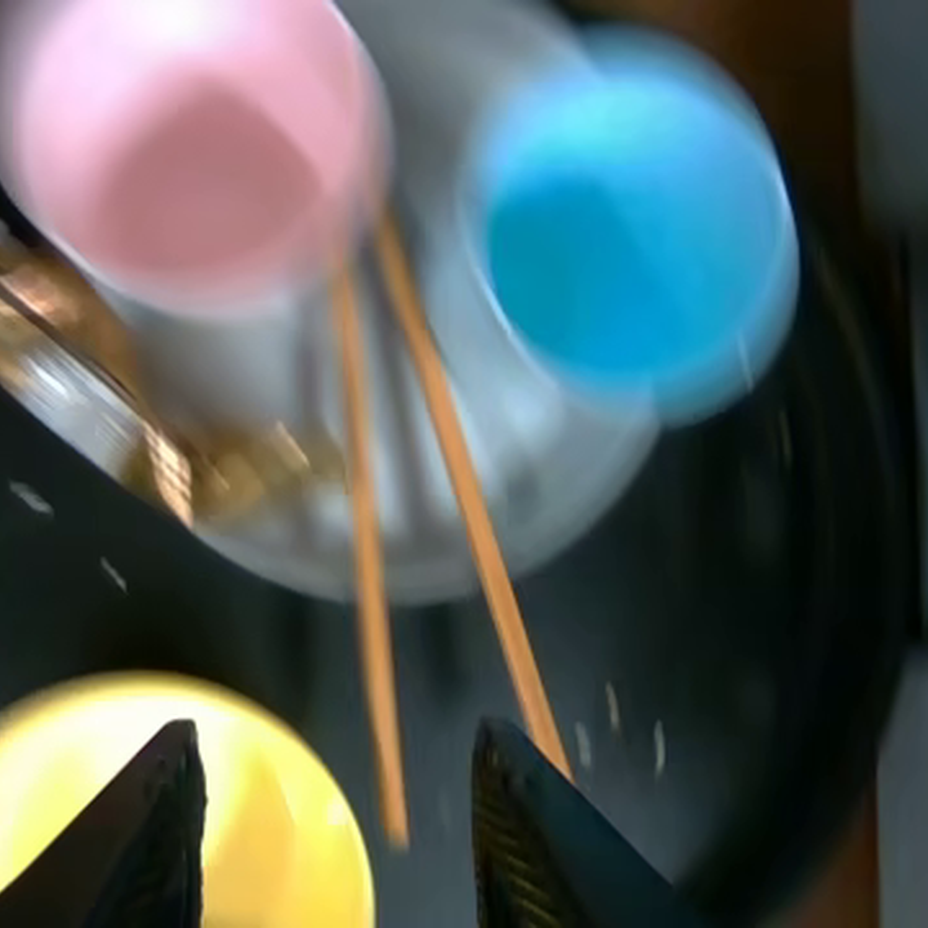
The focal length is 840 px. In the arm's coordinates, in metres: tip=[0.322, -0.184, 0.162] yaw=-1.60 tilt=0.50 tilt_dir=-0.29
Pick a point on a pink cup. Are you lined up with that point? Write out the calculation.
Pink cup: at (225, 88)
Where the gripper would land: (266, 589)
Error right in the image ≈ -0.014 m
Error up in the image ≈ 0.127 m
Image right, in the arm's axes = (cos(yaw), sin(yaw)) = (cos(-1.60), sin(-1.60)) = (-0.029, -1.000)
Image up, in the arm's axes = (-sin(yaw), cos(yaw)) = (1.000, -0.029)
Move = error right · image right + error up · image up = -0.014 · (-0.029, -1.000) + 0.127 · (1.000, -0.029) = (0.127, 0.010) m
Target = tip + move = (0.322, -0.184) + (0.127, 0.010) = (0.449, -0.174) m
Distance to move = √(0.127² + 0.010²) = 0.127 m
Lined up (within 0.02 m)? 0.127 ≥ 0.02, so no
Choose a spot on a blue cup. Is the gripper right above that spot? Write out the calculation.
Blue cup: at (627, 204)
Where the gripper would land: (266, 589)
Error right in the image ≈ 0.081 m
Error up in the image ≈ 0.099 m
Image right, in the arm's axes = (cos(yaw), sin(yaw)) = (cos(-1.60), sin(-1.60)) = (-0.029, -1.000)
Image up, in the arm's axes = (-sin(yaw), cos(yaw)) = (1.000, -0.029)
Move = error right · image right + error up · image up = 0.081 · (-0.029, -1.000) + 0.099 · (1.000, -0.029) = (0.097, -0.084) m
Target = tip + move = (0.322, -0.184) + (0.097, -0.084) = (0.419, -0.268) m
Distance to move = √(0.097² + (-0.084)²) = 0.128 m
Lined up (within 0.02 m)? 0.128 ≥ 0.02, so no
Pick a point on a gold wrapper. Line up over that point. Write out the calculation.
Gold wrapper: at (24, 313)
Where the gripper would land: (266, 589)
Error right in the image ≈ -0.065 m
Error up in the image ≈ 0.077 m
Image right, in the arm's axes = (cos(yaw), sin(yaw)) = (cos(-1.60), sin(-1.60)) = (-0.029, -1.000)
Image up, in the arm's axes = (-sin(yaw), cos(yaw)) = (1.000, -0.029)
Move = error right · image right + error up · image up = -0.065 · (-0.029, -1.000) + 0.077 · (1.000, -0.029) = (0.079, 0.063) m
Target = tip + move = (0.322, -0.184) + (0.079, 0.063) = (0.401, -0.121) m
Distance to move = √(0.079² + 0.063²) = 0.101 m
Lined up already (within 0.02 m)? 0.101 ≥ 0.02, so no
